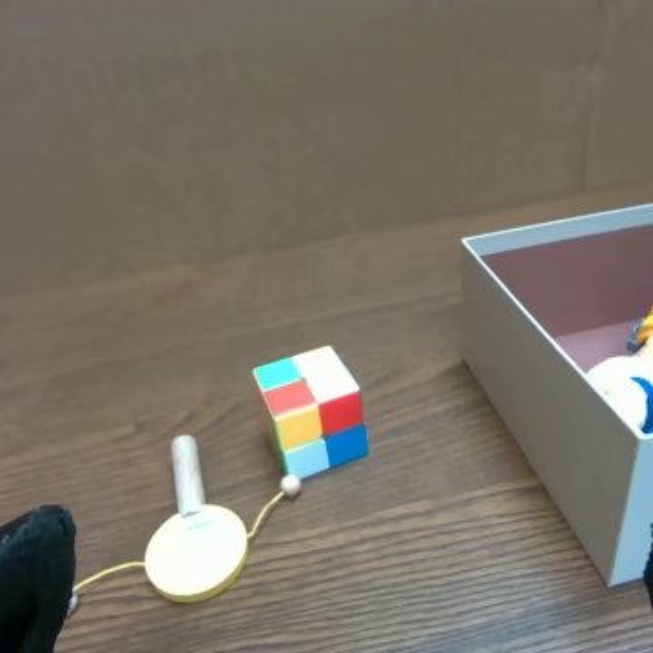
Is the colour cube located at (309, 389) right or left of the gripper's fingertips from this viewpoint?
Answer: Left.
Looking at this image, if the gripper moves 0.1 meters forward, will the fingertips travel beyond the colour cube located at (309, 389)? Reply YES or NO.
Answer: NO.
